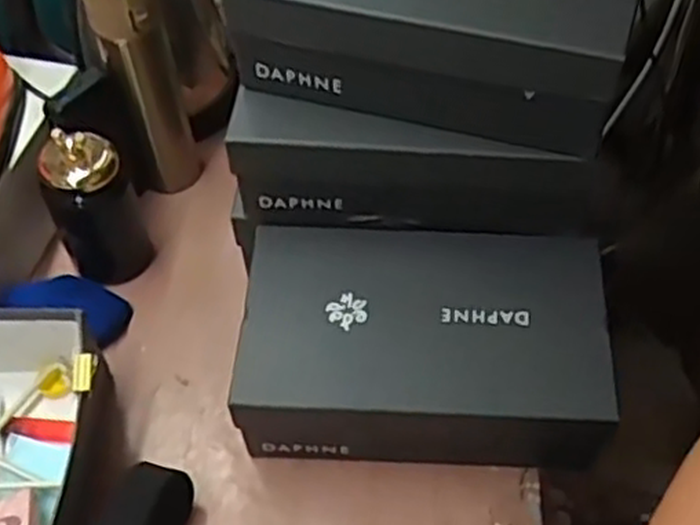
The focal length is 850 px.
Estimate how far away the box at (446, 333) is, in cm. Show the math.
Edge pixels: (238, 340), (613, 357)
True size: about 32.2 cm
Size in the image = sqrt((613 - 238)^2 + (357 - 340)^2) = 375 px
Depth = focal length * true size / size in the image = 850 * 32.2 / 375 = 73.0 cm
